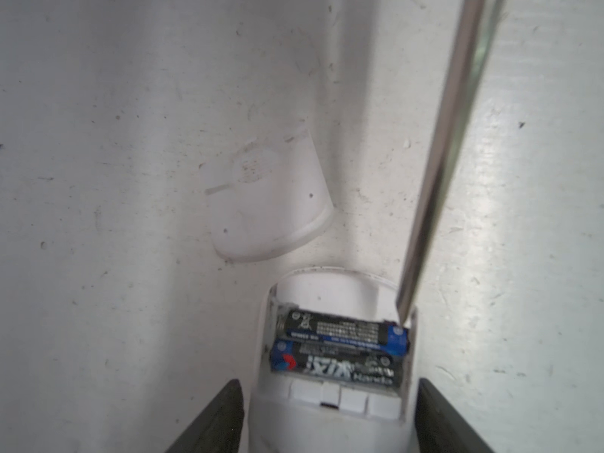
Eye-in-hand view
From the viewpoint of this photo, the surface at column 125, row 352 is 11.7 cm away.
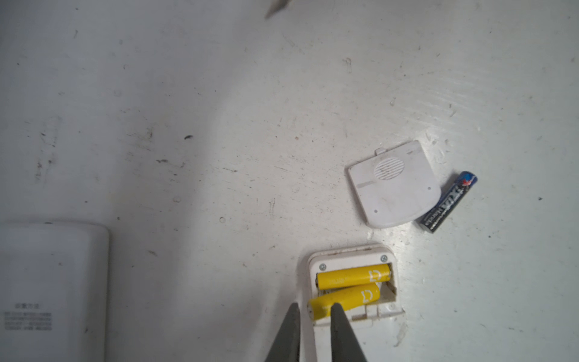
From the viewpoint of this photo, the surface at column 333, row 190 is 12.7 cm away.
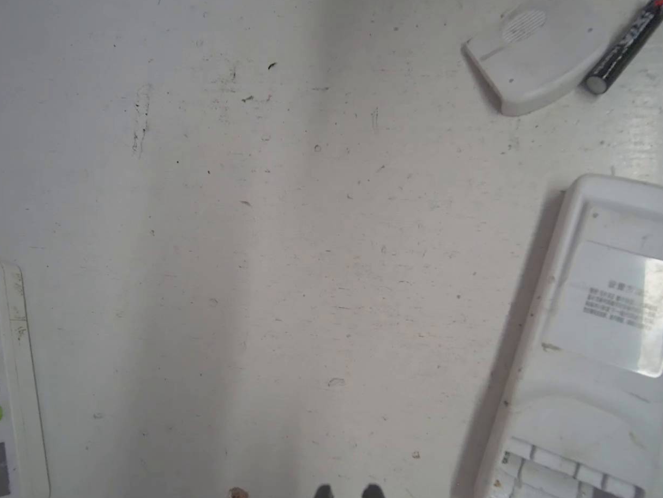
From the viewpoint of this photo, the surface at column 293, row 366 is 17.6 cm away.
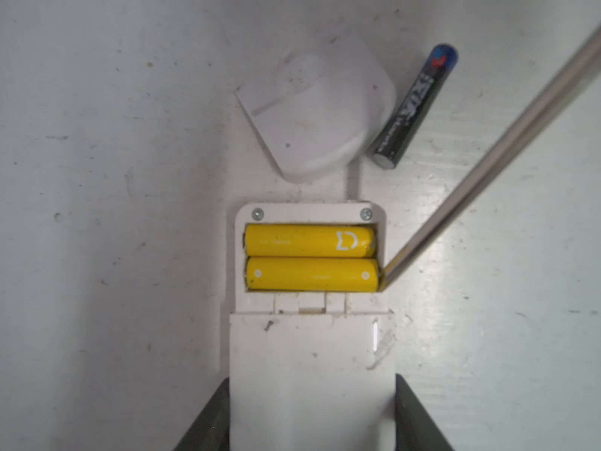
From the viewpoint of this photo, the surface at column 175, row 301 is 9.7 cm away.
